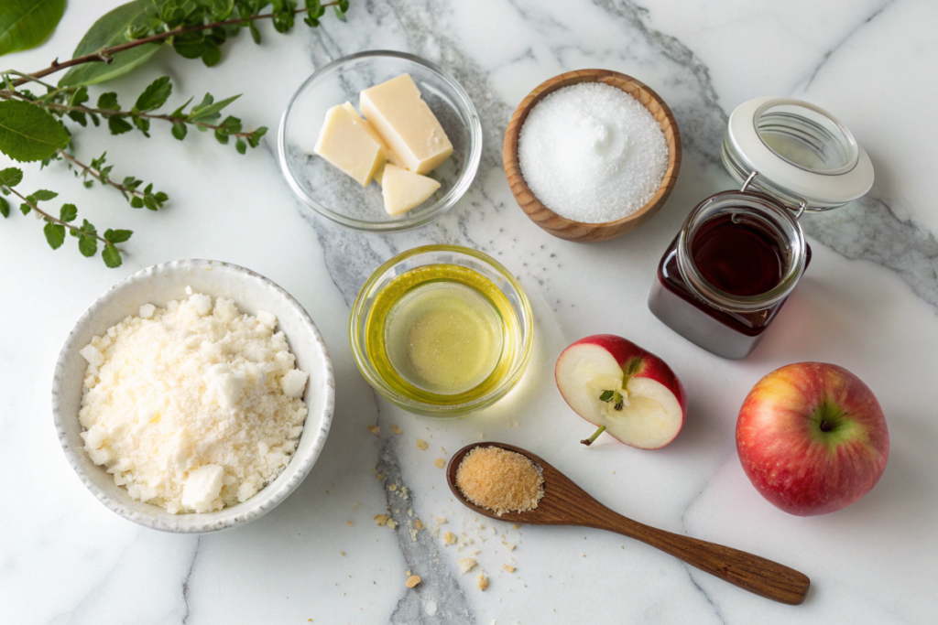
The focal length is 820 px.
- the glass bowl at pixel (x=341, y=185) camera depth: 438 millimetres
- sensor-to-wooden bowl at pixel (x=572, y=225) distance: 397 millimetres
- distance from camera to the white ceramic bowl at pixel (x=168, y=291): 401 millimetres
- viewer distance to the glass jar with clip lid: 384 millimetres
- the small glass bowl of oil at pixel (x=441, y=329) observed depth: 423 millimetres
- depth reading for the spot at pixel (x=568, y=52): 449 millimetres
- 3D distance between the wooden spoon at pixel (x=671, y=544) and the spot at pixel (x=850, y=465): 90 millimetres
